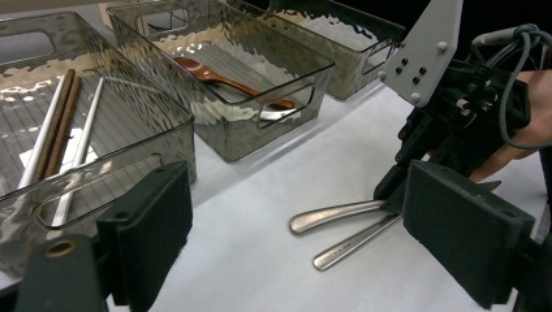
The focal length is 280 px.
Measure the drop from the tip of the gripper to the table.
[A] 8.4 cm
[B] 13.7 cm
B
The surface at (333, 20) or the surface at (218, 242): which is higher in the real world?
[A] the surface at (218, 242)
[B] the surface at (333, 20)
B
